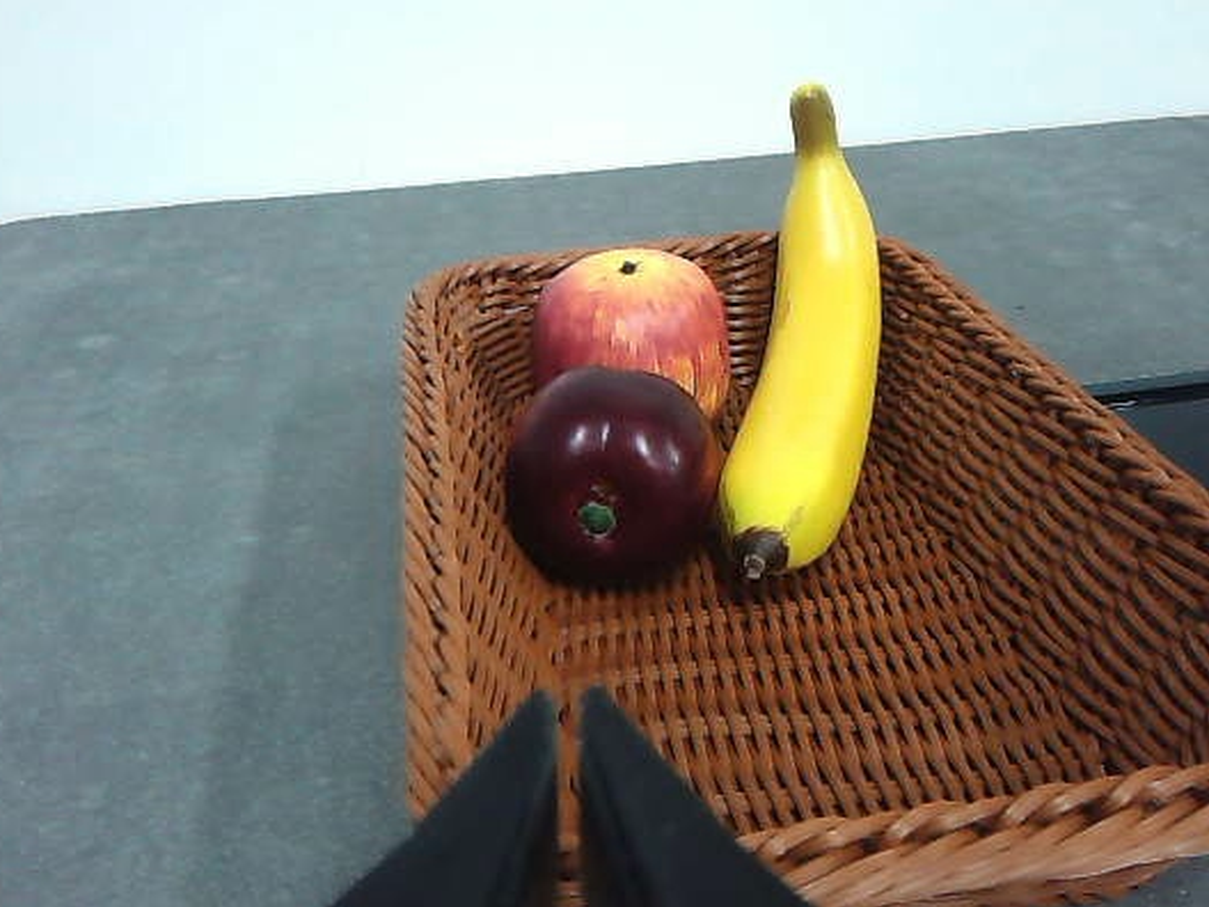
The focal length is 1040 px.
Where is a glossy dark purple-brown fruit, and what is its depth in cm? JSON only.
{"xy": [614, 447], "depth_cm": 28.8}
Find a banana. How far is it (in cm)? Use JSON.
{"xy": [788, 482], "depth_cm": 29.1}
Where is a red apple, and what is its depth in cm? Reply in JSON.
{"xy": [630, 308], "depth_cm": 34.1}
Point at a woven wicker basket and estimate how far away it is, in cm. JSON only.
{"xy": [1013, 699], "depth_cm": 27.1}
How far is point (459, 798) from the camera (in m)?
0.09
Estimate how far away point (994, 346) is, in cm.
32.8
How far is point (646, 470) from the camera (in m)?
0.29
